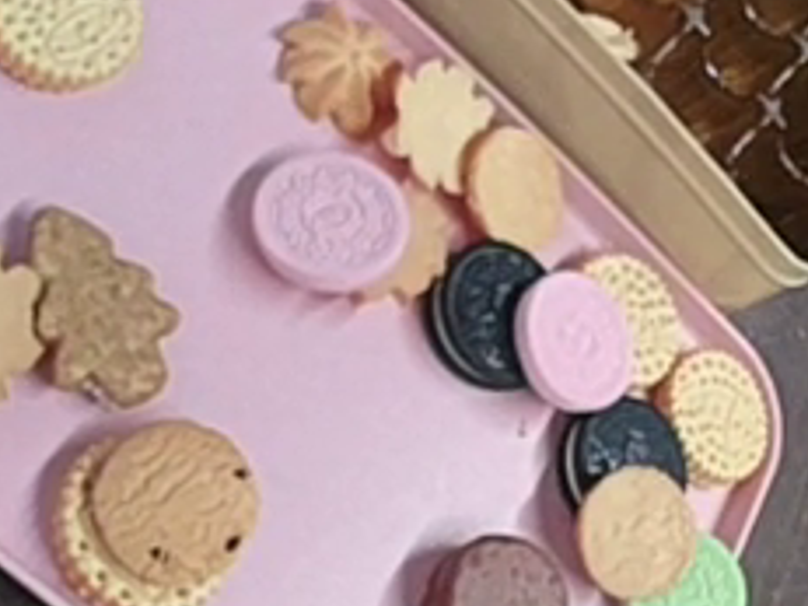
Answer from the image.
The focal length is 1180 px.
When swapping the black cookie @ [473, 299] and the tan swirl cookie @ [103, 317], which object travels toward the left of the frame: the black cookie @ [473, 299] or the tan swirl cookie @ [103, 317]? the black cookie
Which way do you tap the ruffled tan cookie @ [442, 113], right or left in this view, to open the gap between it and the tan swirl cookie @ [103, 317]? right
In pixel coordinates with the origin at the top-left and y increasing downward, which has the smaller y value: the tan swirl cookie @ [103, 317] or the ruffled tan cookie @ [442, 113]? the ruffled tan cookie
For a loop over y counting down from height-1 in top-left-origin pixel coordinates, which is reached first, the ruffled tan cookie @ [442, 113] or the tan swirl cookie @ [103, 317]? the tan swirl cookie
